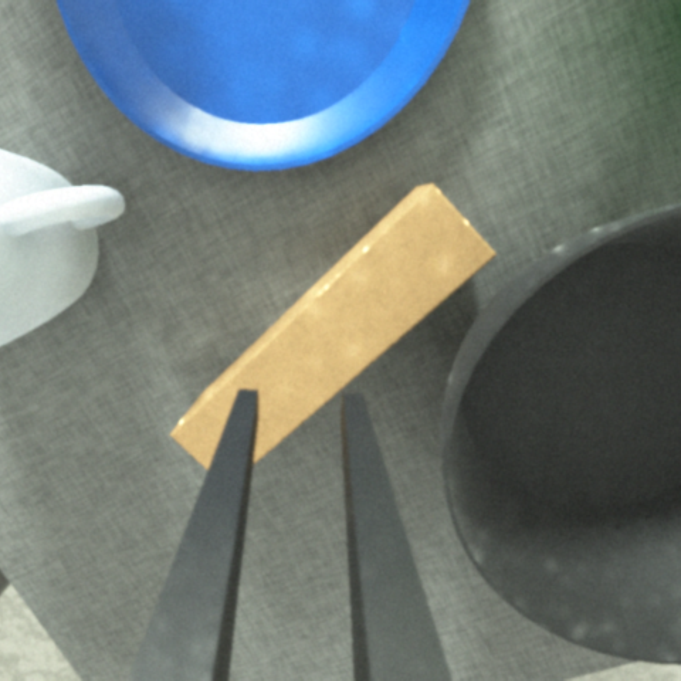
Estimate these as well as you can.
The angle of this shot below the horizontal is 74°.
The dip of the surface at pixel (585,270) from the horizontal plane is 0°.
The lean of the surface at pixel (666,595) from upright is 12°.
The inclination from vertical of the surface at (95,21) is 53°.
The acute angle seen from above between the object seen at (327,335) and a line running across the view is 43°.
